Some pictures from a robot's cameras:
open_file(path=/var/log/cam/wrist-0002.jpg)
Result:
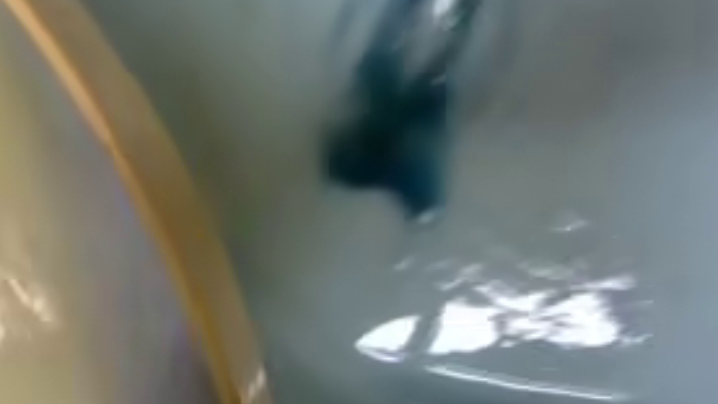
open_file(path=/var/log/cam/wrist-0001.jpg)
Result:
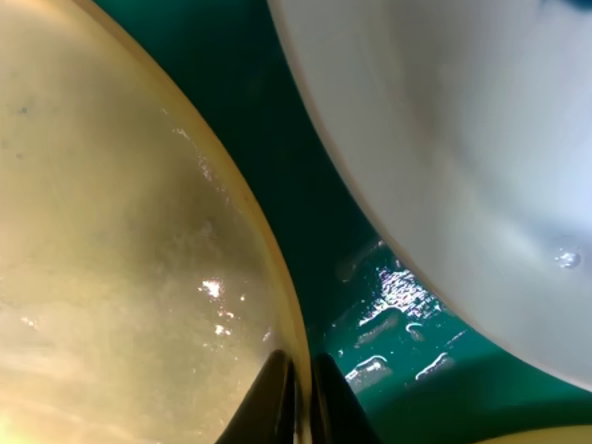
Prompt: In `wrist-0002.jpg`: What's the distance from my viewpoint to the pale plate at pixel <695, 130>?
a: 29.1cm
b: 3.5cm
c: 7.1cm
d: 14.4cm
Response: d

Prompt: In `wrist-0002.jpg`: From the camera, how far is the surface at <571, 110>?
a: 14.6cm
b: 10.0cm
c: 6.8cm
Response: a

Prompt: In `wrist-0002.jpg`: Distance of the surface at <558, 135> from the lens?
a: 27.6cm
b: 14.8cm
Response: b

